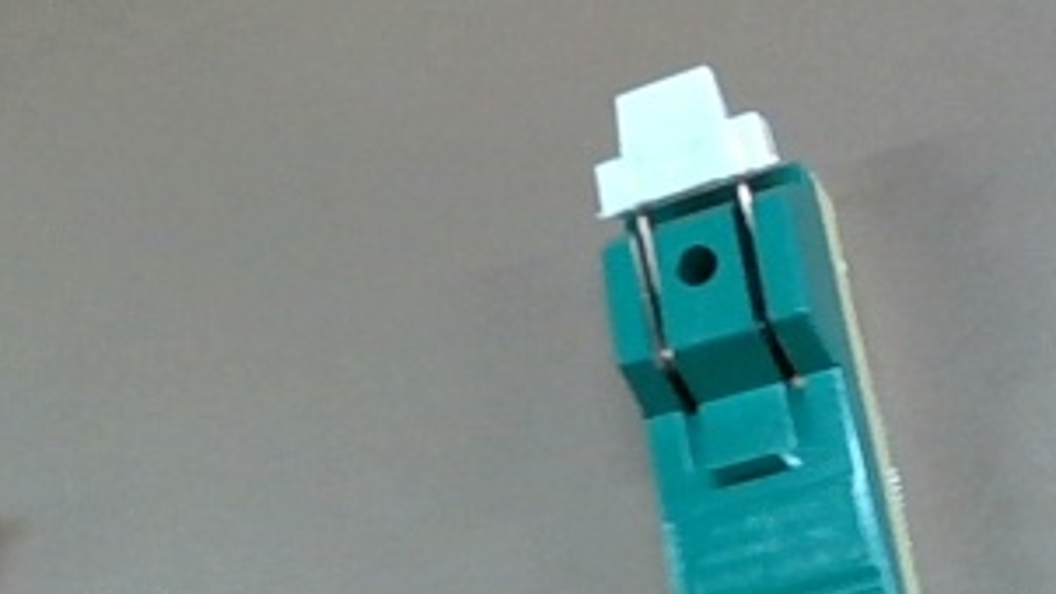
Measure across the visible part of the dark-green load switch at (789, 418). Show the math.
Actual size: about 4.5 cm
Edge pixels: (651, 448), (870, 401)
Size in pixels = sqrt((870 - 651)^2 + (448 - 401)^2) = 224 px
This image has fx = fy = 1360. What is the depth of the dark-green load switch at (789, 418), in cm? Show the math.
Distance from the camera = focal length * actual size / size in pixels = 1360 * 4.5 / 224 = 27.3 cm
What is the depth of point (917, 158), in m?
0.32
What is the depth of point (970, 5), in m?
0.33
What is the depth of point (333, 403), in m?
0.34
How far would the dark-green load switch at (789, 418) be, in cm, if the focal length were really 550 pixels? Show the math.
Distance from the camera = focal length * actual size / size in pixels = 550 * 4.5 / 224 = 11.0 cm
